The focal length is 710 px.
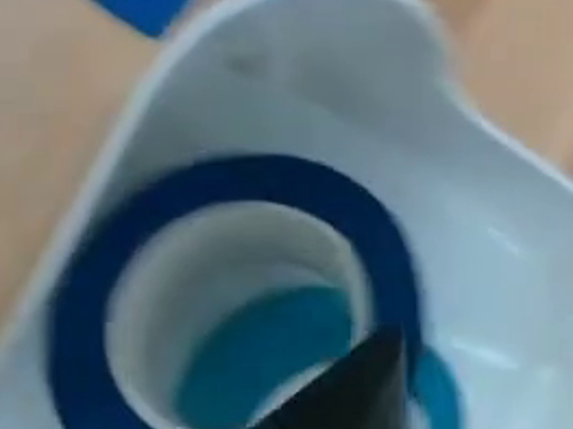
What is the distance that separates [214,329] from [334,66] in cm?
6.4

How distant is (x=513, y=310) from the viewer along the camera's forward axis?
187mm

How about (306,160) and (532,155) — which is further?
(532,155)

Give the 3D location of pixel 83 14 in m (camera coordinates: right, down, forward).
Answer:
(-0.037, -0.038, 0.147)

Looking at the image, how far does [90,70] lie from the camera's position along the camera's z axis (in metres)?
0.149

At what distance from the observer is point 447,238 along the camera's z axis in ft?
0.581

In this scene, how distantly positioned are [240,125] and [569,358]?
0.384ft

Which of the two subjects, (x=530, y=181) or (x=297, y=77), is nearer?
(x=297, y=77)

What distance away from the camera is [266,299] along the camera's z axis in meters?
0.162

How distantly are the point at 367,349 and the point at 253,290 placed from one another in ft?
0.224

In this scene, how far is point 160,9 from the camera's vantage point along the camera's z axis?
0.476ft

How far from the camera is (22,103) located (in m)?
0.147

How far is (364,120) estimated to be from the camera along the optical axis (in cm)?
16.5

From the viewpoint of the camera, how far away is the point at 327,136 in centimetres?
16.3

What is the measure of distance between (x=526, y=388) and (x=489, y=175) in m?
0.065

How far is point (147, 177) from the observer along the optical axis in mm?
154

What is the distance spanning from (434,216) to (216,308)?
0.187 ft

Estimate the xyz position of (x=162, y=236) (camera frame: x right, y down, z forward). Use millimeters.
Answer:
(-23, 4, 146)

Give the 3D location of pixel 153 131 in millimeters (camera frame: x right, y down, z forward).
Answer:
(-26, -17, 152)

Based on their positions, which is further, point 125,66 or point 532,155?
point 532,155
